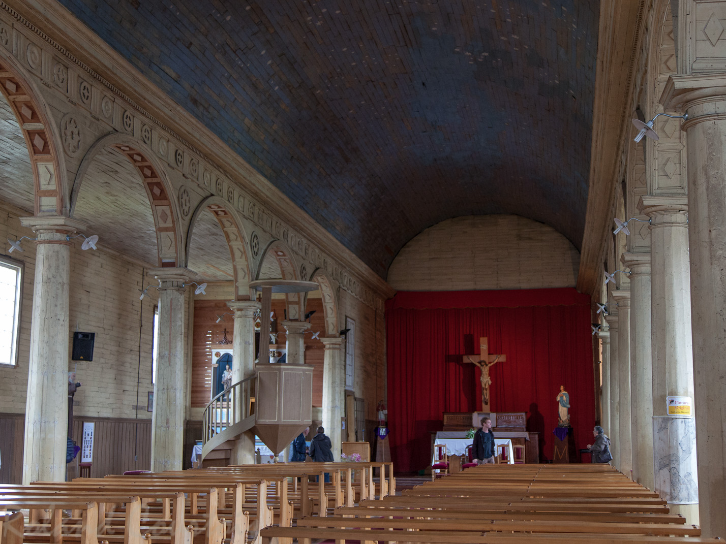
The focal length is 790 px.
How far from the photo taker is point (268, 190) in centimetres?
1398

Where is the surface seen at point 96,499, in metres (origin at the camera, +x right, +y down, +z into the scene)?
(-1.56, 1.34, 4.63)

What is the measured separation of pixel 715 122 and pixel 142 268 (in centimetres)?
1533

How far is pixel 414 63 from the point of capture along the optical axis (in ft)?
44.8

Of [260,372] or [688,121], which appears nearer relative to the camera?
[688,121]

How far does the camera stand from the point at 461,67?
13.5 m

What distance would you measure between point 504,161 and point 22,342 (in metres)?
11.2

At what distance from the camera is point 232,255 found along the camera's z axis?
13.3 metres

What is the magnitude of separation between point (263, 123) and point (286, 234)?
289cm

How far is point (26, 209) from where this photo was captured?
14099 millimetres

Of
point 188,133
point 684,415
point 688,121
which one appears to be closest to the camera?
point 688,121

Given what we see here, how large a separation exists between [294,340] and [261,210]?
11.9 feet

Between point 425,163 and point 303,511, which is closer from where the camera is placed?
point 303,511

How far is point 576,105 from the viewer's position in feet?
41.6

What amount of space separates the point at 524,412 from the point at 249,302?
10.7 m

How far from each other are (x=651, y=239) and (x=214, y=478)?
478cm

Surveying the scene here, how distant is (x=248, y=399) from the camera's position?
13.0 meters

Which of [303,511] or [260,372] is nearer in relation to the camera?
[303,511]

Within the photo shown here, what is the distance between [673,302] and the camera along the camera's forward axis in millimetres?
7341

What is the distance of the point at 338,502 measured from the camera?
26.2 feet

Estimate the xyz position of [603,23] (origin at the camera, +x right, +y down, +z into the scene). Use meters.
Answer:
(2.45, -2.54, 8.09)

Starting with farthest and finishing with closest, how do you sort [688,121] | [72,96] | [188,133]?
[188,133] → [72,96] → [688,121]

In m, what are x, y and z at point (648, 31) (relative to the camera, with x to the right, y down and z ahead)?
(2.62, -2.21, 7.29)
